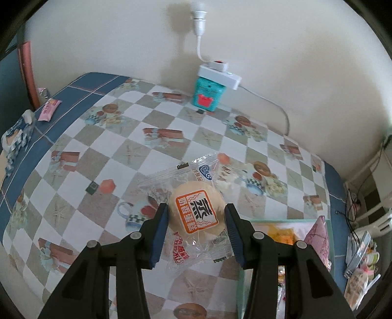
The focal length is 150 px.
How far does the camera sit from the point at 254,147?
37.7 cm

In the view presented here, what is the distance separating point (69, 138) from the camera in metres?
0.264

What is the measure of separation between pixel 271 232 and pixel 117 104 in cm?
47.2

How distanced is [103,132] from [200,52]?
0.341 metres

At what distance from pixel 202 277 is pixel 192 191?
0.557ft

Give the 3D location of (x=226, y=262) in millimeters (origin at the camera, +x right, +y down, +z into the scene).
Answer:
(51, 155, 211)

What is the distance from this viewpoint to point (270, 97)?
385 mm

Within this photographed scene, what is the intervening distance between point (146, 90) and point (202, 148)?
28.5cm

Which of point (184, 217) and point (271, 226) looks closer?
point (184, 217)

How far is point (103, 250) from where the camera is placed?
0.202 feet

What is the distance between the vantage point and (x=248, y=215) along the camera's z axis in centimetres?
26.8

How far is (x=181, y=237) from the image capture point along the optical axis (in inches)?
4.02

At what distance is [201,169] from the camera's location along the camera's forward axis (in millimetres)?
136

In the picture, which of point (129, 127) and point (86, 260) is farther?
point (129, 127)

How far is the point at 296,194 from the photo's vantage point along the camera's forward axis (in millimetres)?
324

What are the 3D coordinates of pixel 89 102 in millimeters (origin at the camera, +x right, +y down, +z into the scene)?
(-326, -204, 345)

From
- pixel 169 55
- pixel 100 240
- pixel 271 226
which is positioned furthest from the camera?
pixel 169 55
